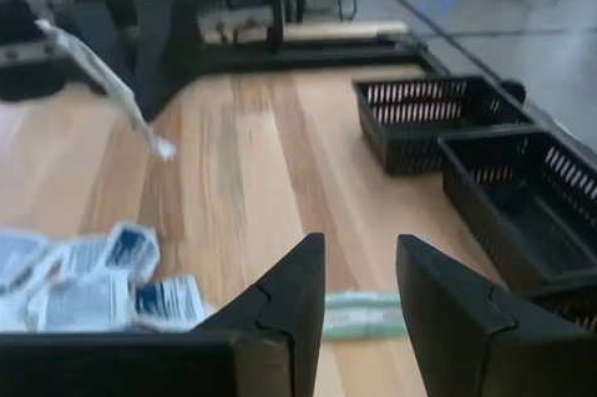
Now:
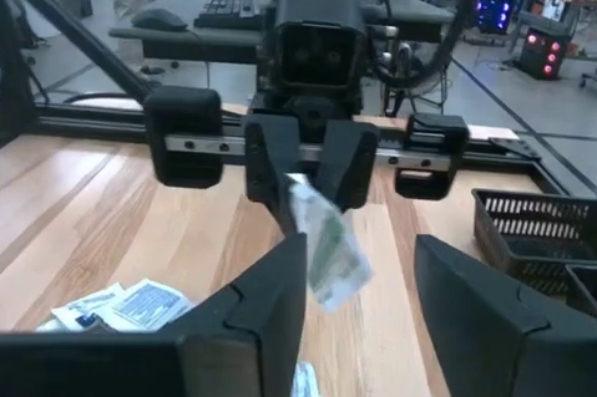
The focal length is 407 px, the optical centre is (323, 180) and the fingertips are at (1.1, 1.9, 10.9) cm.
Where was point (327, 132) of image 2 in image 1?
[137, 7]
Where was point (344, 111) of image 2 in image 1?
out of view
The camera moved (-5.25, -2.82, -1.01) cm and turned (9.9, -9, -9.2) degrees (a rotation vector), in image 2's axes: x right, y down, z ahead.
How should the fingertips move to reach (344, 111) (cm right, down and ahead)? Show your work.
In image 1: out of view, so can't triangulate
Depth ≈ 24.2 cm
Right of the camera = (x − centre x) × depth ÷ focal length = (344 − 323) × 24.2 ÷ 407 = 1.2 cm
Down from the camera = (y − centre y) × depth ÷ focal length = (111 − 180) × 24.2 ÷ 407 = -4.1 cm
From the fingertips = (right, down, depth) − fingertips = (1.2, -4.1, 24.2) − (1.1, 1.9, 10.9) = (0.1, -6.0, 13.3) cm
Between the fingers? no
